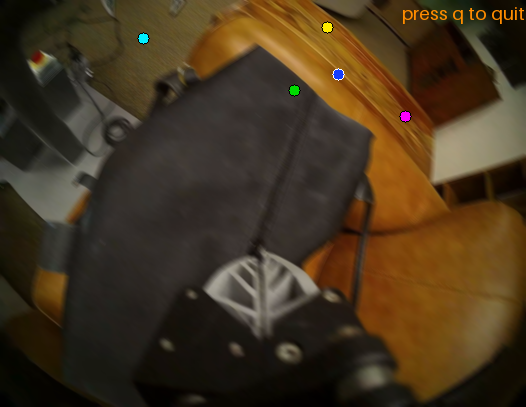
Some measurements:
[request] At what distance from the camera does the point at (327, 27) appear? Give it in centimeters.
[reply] 81.6 cm
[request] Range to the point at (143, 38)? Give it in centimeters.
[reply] 95.0 cm
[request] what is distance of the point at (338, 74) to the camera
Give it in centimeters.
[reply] 74.8 cm
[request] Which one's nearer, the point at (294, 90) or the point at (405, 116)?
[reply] the point at (294, 90)
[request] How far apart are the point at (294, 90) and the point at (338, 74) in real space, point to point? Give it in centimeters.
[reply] 73.3 cm
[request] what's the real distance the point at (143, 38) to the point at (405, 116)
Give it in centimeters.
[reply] 148.9 cm
